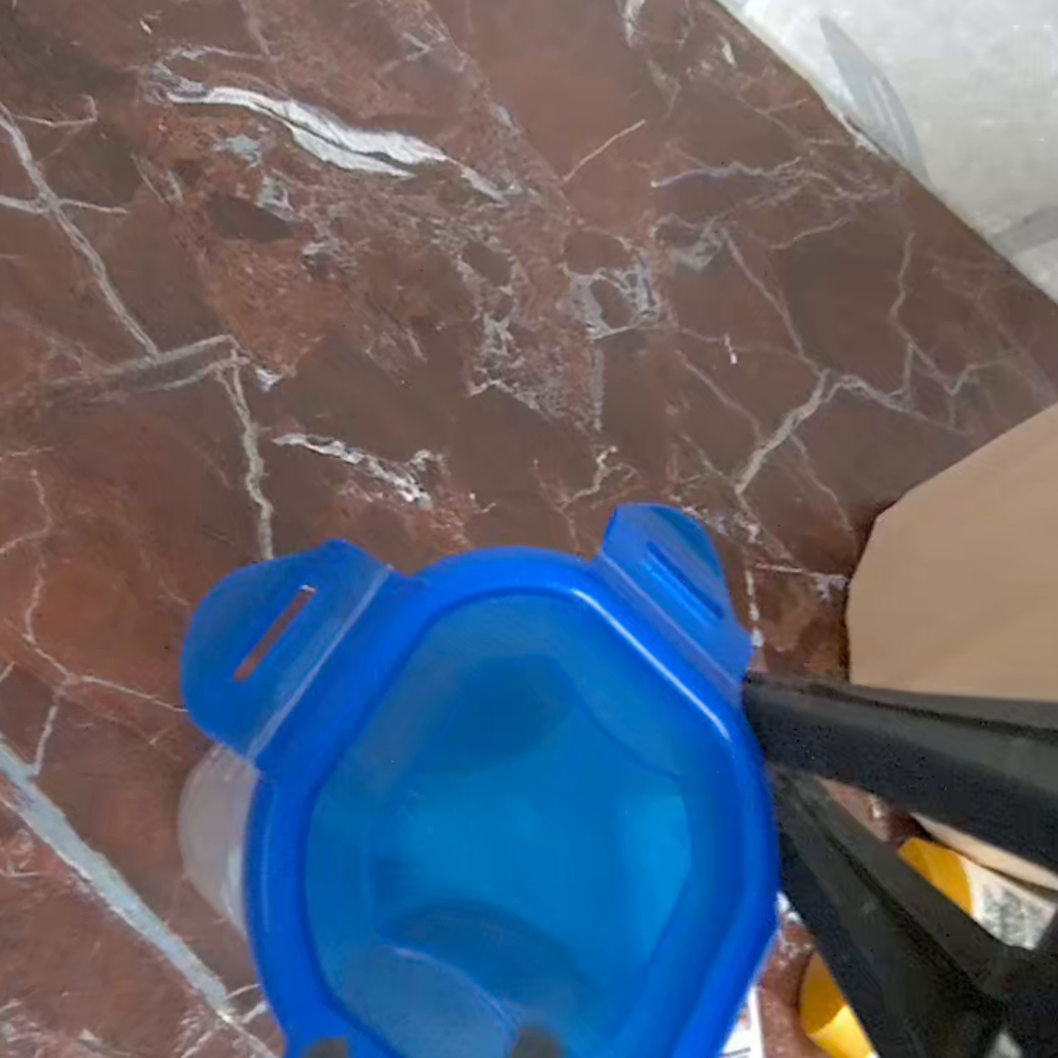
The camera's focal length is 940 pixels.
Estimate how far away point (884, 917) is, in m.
0.16
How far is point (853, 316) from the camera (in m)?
0.43
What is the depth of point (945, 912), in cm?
15.9
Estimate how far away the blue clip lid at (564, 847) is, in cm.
15.1
